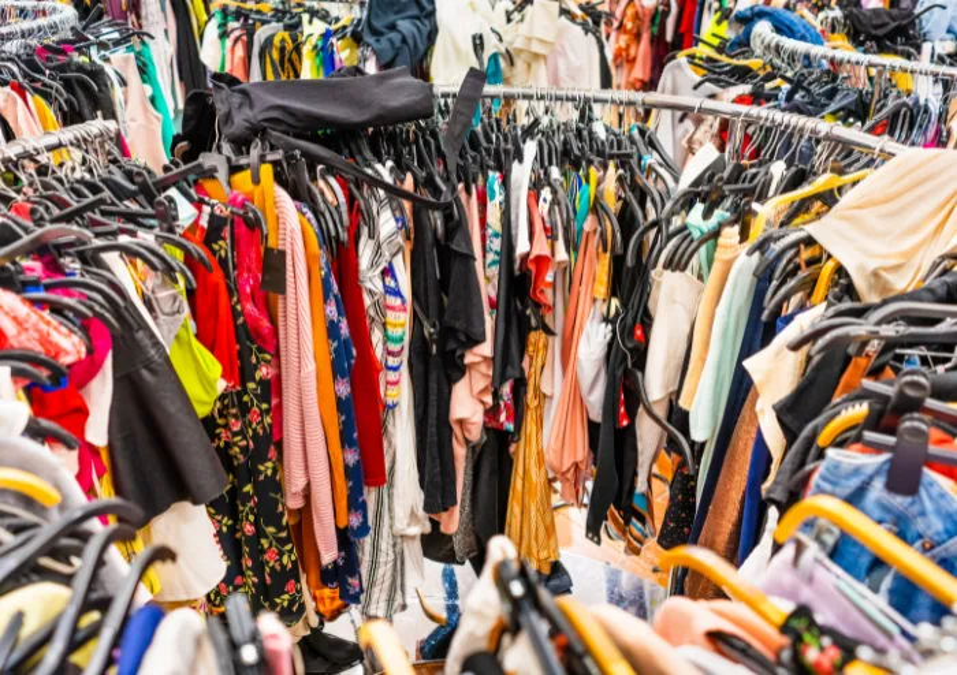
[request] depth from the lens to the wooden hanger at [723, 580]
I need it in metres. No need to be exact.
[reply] 1.41 metres
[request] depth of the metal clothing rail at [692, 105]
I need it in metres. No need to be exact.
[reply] 2.84 metres
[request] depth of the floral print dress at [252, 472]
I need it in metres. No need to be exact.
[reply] 2.49 metres
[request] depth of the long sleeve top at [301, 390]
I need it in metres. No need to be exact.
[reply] 2.49 metres
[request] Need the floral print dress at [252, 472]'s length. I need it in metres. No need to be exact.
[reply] 0.96 metres
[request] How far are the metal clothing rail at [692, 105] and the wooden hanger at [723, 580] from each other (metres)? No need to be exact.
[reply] 1.74 metres
